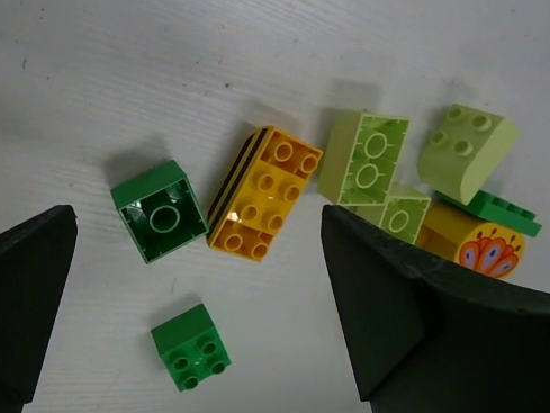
### Which of the light green brick at pixel (362,152) or the dark green brick at pixel (190,347) would a right-to-left scan of the image pass over second?
The dark green brick

### Counting pixel rows from the top of the image, which of the dark green brick at pixel (190,347) or the light green brick at pixel (362,152) has the lower row index?
The light green brick

### From the camera's point of view, which way should the gripper move to get away from the light green brick at pixel (362,152), right or left?
Left

### Does the left side of the frame lie nearer to the dark green brick at pixel (190,347) than the right side does?
Yes

